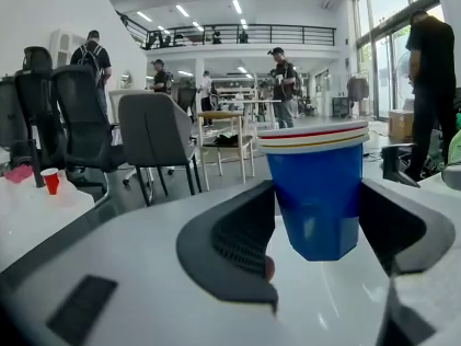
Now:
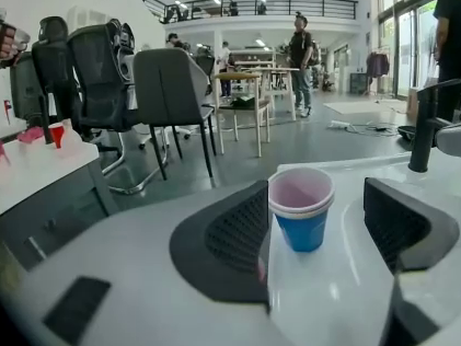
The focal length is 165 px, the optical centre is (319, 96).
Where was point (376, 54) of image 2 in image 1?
[355, 78]
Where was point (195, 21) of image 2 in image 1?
[177, 48]
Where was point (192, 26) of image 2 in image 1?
[174, 53]
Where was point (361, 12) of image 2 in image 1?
[340, 39]
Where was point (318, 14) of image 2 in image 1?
[298, 42]
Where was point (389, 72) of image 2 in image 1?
[369, 95]
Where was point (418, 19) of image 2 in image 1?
[394, 43]
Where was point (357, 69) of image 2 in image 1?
[338, 93]
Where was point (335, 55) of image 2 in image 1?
[317, 79]
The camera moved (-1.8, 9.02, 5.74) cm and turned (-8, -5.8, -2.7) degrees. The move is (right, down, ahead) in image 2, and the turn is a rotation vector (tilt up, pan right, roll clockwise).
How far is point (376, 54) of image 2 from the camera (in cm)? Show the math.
Match in image 1: (355, 78)
Lens distortion: small
Corrected for the turn = (355, 78) rotated by (8, 5.8, 2.7) degrees = (376, 56)
Parallax in y = 56 - 54 = 2 px, too small to triangulate
Depth by eye ≈ 447.8 cm
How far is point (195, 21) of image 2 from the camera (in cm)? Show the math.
Match in image 1: (177, 48)
Lens distortion: too large to triangulate
Depth by eye ≈ 472.4 cm
